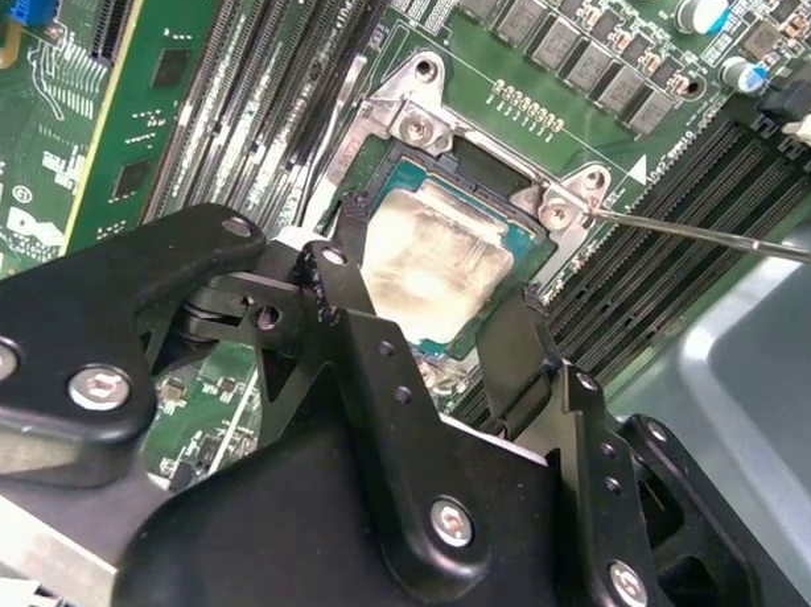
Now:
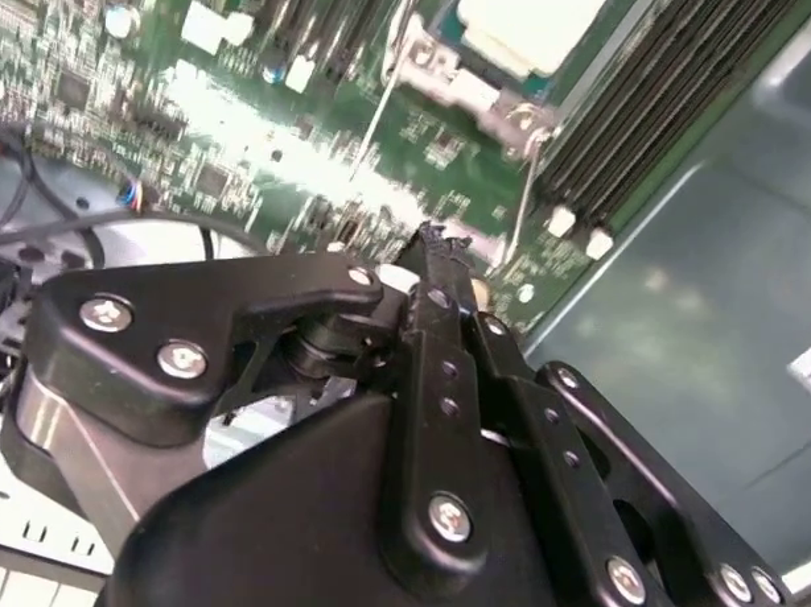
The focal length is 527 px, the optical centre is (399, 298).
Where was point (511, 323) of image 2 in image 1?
hidden
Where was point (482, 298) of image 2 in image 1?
hidden
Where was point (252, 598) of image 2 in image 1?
on the gripper
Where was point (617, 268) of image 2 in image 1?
hidden
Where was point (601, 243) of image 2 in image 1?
hidden
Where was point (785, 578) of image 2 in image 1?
out of view
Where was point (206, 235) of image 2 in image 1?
hidden
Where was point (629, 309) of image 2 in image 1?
hidden
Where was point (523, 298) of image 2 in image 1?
hidden
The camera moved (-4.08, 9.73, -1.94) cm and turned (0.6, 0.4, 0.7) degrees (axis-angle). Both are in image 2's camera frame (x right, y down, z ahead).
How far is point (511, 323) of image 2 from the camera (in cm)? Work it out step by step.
Same point in image 1: hidden, so can't triangulate
Depth: about 25.6 cm
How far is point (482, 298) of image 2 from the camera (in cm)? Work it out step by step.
Same point in image 1: hidden, so can't triangulate
Depth: about 24.0 cm
